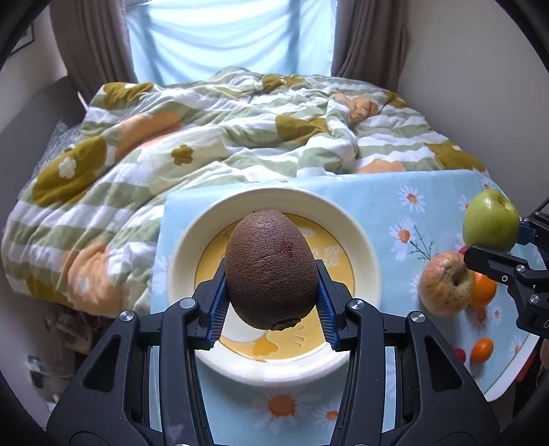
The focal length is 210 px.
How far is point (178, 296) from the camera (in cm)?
16.6
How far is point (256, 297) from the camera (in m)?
0.087
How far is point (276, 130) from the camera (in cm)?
61.5
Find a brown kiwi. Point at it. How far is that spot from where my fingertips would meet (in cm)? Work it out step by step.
Where the fingertips would meet: at (272, 264), depth ≈ 13.1 cm
Brown kiwi: at (270, 268), depth ≈ 9.0 cm
Forward = object depth − fingertip depth = 9.0 − 13.1 = -4.1 cm
Right of the fingertips ≈ -0.1 cm
Down from the fingertips ≈ -0.9 cm
Straight-line distance = √(forward² + right² + down²) = √((-4.1)² + (-0.1)² + (-0.9)²) = 4.2 cm
